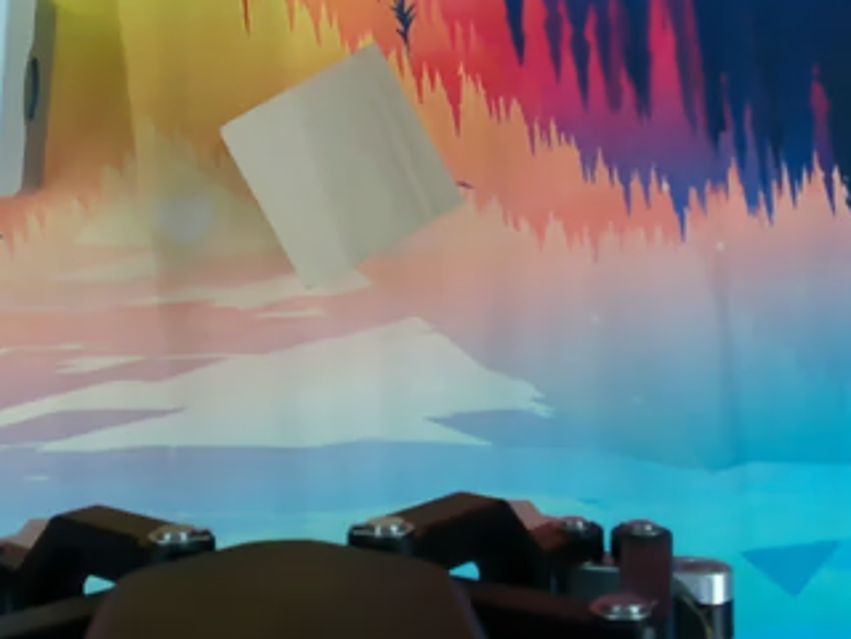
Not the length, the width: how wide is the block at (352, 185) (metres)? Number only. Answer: 0.06
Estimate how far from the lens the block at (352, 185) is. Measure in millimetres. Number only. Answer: 388
